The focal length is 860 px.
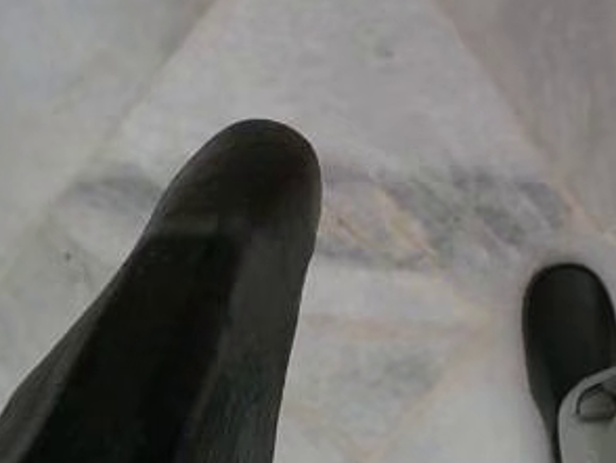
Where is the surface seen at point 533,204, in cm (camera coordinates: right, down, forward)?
(17.4, -2.1, 65.1)

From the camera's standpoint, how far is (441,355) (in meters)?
0.672

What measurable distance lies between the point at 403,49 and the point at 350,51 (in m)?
0.043

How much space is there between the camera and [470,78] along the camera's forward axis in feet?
2.164

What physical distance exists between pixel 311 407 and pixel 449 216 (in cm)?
18.5

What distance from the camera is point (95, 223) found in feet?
2.452

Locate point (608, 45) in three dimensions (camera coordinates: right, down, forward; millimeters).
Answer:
(233, -145, 632)

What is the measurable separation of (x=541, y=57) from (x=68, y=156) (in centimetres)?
39.9

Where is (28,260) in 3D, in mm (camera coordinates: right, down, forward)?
(-228, 21, 764)

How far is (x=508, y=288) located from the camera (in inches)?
25.89

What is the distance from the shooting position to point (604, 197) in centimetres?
63.7

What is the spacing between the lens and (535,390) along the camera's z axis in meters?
0.637

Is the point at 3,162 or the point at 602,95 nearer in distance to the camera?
the point at 602,95

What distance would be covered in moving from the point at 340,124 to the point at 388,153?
0.046 meters

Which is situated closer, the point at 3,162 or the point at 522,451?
the point at 522,451

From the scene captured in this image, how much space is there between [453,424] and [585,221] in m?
0.188

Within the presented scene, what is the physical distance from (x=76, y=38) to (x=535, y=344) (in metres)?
0.452

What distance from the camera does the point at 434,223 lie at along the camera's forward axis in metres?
0.670

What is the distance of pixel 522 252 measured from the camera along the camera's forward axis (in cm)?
65.4

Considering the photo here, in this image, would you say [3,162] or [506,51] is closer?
[506,51]

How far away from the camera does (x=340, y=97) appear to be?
2.252ft
